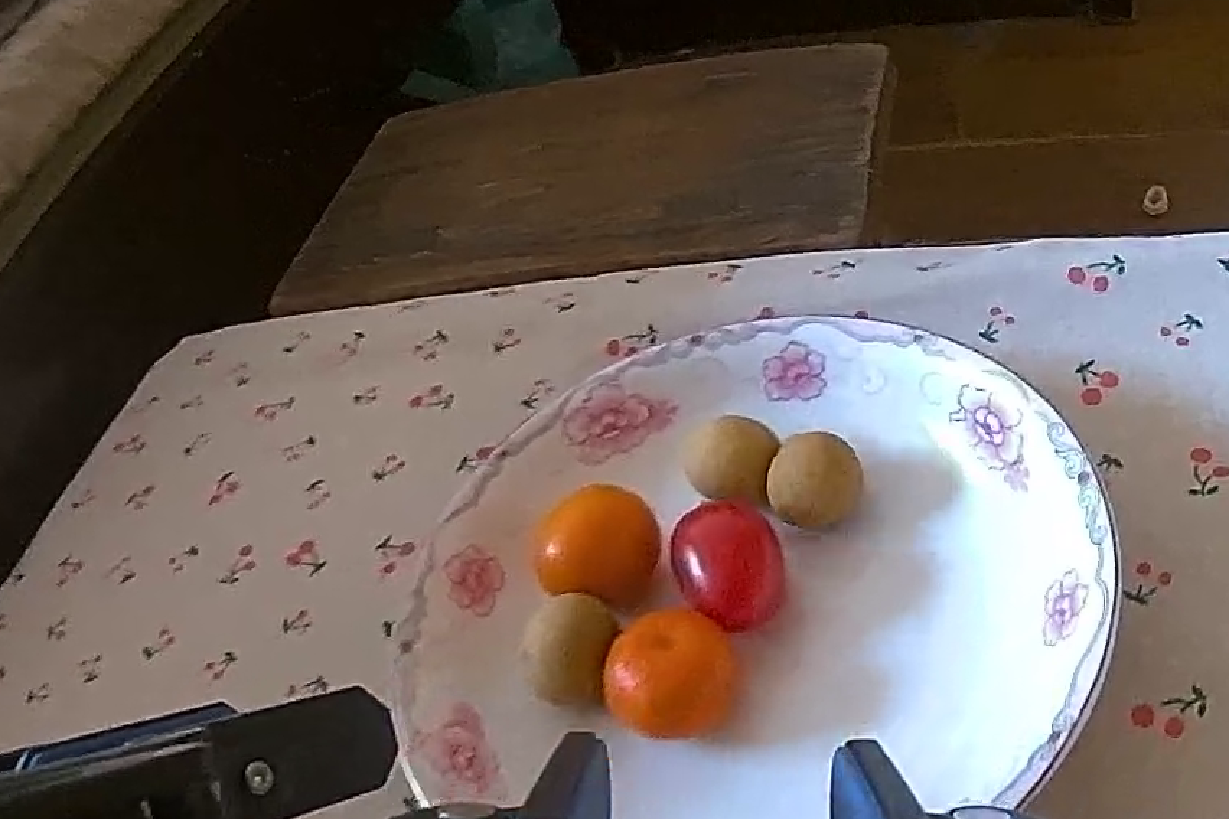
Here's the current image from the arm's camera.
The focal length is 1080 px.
For the flowery plate seen at (1053, 666), the stationary target, which direction must the red tomato seen at (729, 565) be moved horizontally in the image?
right
Does the red tomato seen at (729, 565) measure more than 2 inches in width? True or false?
false
